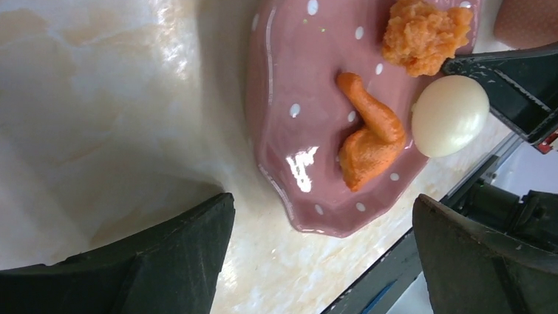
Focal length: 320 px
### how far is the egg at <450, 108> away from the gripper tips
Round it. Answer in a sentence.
Right now, the egg at <450, 108> is 12cm from the gripper tips.

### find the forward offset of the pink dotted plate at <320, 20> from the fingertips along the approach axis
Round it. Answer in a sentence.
The forward distance from the fingertips along the tool axis to the pink dotted plate at <320, 20> is 6cm.

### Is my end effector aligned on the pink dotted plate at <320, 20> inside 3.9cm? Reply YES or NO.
NO

